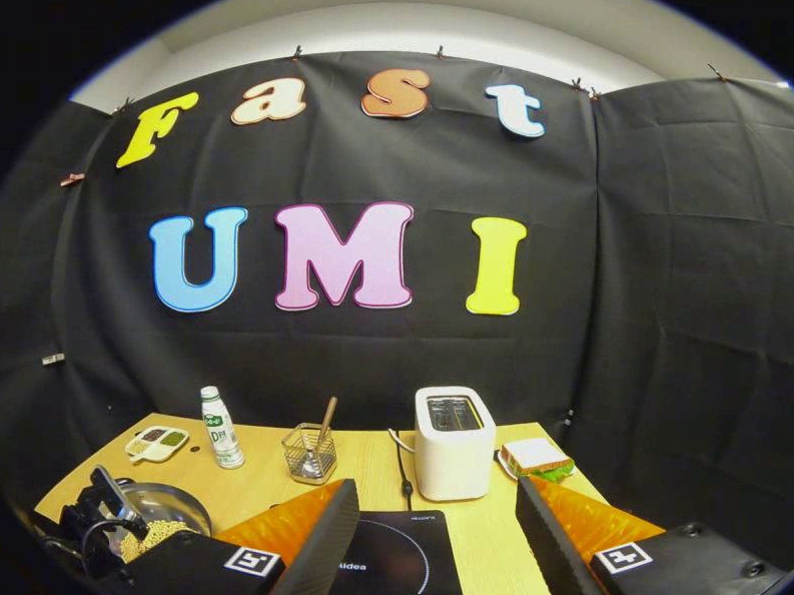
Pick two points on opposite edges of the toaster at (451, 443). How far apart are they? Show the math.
True size ≈ 13.0 cm
Endpoints: (414, 443), (495, 443)
Size in the image = 495 - 414 = 81 px
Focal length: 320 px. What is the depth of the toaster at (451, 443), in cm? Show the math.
Depth = focal length × true size / size in the image = 320 × 13.0 / 81 = 51.4 cm
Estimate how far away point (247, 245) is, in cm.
74.9
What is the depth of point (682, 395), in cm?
69.7
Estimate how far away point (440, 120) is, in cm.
78.3
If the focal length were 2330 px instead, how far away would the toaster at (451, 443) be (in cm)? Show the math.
Depth = focal length × true size / size in the image = 2330 × 13.0 / 81 = 374.0 cm
